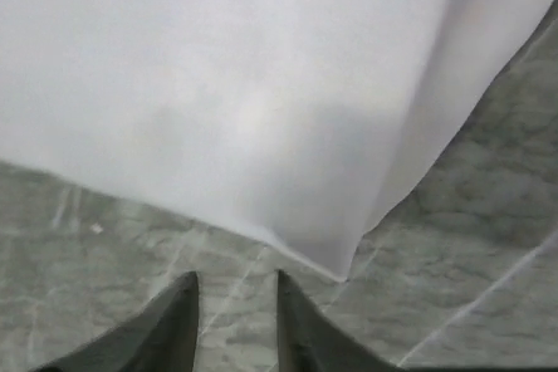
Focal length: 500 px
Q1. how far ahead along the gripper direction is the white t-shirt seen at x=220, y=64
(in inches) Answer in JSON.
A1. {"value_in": 1.4}

